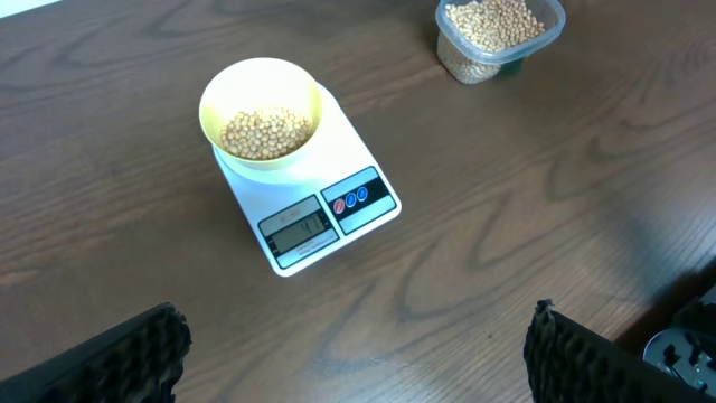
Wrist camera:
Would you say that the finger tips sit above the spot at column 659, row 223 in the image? no
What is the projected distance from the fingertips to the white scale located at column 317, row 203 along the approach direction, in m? about 0.271 meters
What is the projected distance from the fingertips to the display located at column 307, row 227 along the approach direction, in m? about 0.252 meters
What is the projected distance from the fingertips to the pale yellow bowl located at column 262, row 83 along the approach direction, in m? about 0.328 meters
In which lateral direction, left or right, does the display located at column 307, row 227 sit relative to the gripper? left
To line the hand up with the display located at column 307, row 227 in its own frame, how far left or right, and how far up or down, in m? 0.055 meters to the left / 0.115 meters down
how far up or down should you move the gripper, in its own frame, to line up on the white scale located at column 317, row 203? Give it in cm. 9.6 centimeters down
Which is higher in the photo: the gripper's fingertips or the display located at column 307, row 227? the display located at column 307, row 227
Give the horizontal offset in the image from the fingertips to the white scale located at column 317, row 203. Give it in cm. 4.6 centimeters to the left
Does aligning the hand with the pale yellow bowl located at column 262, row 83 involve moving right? no
